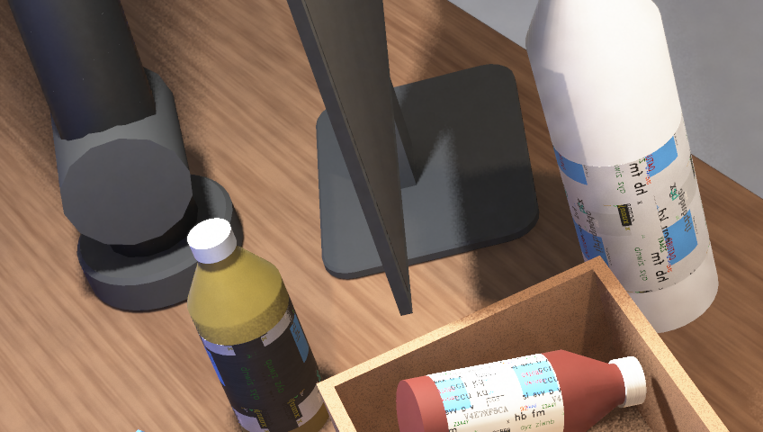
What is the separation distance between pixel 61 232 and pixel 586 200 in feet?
1.719

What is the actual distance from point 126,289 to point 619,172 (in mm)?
435

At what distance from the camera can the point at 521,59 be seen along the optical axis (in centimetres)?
168.0

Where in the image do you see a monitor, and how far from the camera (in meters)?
(437, 148), 1.603 meters

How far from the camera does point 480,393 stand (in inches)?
46.87

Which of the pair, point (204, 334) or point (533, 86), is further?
point (533, 86)

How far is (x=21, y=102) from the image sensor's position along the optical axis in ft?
6.021

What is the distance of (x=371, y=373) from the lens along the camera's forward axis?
1.272 metres

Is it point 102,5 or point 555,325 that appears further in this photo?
point 102,5

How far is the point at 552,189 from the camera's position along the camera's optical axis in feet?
5.064

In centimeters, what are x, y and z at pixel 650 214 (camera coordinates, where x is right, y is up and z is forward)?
(17.8, 0.1, 132.9)

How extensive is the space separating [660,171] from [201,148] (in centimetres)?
51.7

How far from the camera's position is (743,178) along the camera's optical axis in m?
2.894

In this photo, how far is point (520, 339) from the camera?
129.8 cm

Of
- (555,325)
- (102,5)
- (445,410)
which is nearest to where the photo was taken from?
(445,410)

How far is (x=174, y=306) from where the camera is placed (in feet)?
5.115

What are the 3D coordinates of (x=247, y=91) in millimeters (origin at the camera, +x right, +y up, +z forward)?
(-116, 109, 1752)

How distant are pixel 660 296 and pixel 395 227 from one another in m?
0.203
